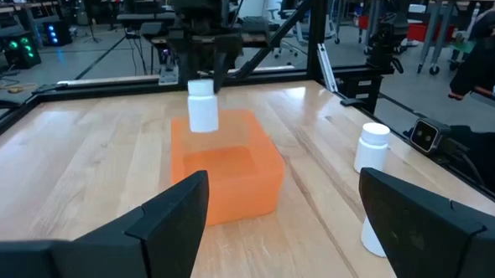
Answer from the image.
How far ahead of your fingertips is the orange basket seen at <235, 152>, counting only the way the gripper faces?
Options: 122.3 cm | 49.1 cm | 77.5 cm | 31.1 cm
31.1 cm
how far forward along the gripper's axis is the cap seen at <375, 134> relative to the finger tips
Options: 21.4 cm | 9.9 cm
21.4 cm
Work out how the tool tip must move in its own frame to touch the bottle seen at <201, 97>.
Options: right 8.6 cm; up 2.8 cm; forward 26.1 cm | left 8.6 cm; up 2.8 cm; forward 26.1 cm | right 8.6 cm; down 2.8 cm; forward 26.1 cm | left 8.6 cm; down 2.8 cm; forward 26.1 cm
left 8.6 cm; down 2.8 cm; forward 26.1 cm
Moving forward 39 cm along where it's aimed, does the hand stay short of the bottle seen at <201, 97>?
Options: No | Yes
No
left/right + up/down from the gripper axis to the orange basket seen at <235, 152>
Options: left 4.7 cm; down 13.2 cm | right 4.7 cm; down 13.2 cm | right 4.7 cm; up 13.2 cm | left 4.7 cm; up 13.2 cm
left 4.7 cm; down 13.2 cm
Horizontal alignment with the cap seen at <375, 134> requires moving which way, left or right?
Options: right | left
right
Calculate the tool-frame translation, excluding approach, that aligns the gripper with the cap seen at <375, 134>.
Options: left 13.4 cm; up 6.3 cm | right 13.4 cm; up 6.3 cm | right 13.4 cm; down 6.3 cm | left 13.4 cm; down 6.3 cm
right 13.4 cm; down 6.3 cm
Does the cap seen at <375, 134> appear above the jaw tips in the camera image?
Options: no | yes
yes
